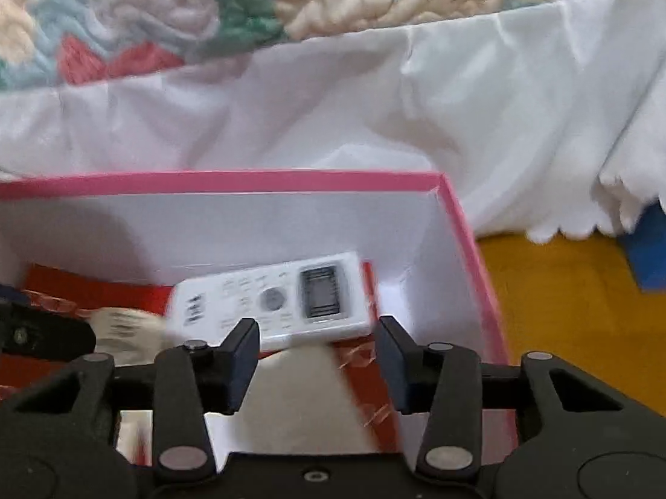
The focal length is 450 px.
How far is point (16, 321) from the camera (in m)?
0.12
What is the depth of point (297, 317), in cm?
26.0
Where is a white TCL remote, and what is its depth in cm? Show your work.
Pixel: (315, 300)
Endpoints: (169, 324), (366, 292)
Apparent size = sqrt((366 - 169)^2 + (324 - 292)^2) = 200 px
True size ≈ 12.2 cm
Depth = focal length * true size / apparent size = 450 * 12.2 / 200 = 27.4 cm
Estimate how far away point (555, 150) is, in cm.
27.5
